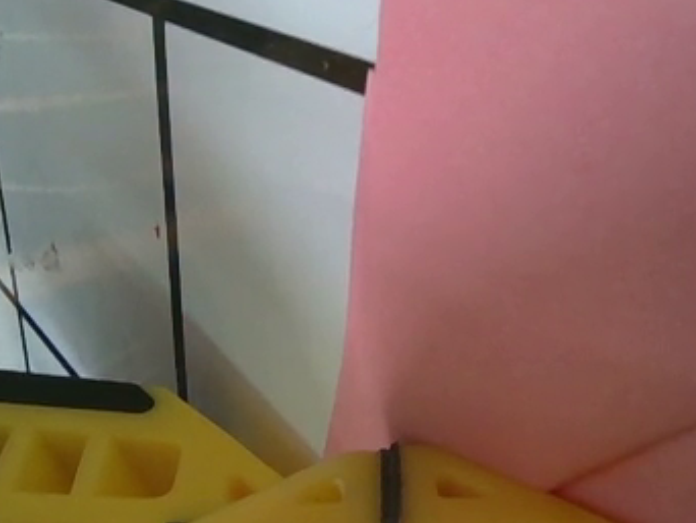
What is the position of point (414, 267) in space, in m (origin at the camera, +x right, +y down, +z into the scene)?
(0.007, 0.001, 0.085)

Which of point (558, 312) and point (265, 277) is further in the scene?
point (265, 277)

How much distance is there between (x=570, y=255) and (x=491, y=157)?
0.037ft

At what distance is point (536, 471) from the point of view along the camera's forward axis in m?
0.080

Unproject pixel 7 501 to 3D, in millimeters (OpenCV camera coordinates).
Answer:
(-44, 31, 107)

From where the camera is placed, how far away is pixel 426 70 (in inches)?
2.99

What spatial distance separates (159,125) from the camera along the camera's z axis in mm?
128

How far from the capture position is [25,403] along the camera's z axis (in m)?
0.122

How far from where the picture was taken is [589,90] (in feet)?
0.202

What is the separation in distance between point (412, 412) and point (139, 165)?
0.072 metres

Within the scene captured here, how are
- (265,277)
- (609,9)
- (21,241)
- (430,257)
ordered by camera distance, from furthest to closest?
(21,241) → (265,277) → (430,257) → (609,9)

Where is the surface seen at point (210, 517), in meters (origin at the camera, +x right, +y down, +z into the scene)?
(-0.013, 0.024, 0.077)

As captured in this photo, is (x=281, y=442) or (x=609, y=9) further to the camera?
(x=281, y=442)

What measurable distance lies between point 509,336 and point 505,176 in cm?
1.6

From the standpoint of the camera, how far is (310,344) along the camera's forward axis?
110mm

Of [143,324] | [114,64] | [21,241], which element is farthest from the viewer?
[21,241]

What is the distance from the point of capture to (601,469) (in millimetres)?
74

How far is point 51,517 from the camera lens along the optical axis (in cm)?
10.6

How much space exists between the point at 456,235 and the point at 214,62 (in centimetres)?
4.9

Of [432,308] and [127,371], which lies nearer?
[432,308]

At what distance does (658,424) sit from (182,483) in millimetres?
68

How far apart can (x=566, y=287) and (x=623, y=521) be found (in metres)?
0.023

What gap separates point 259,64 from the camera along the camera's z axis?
100mm
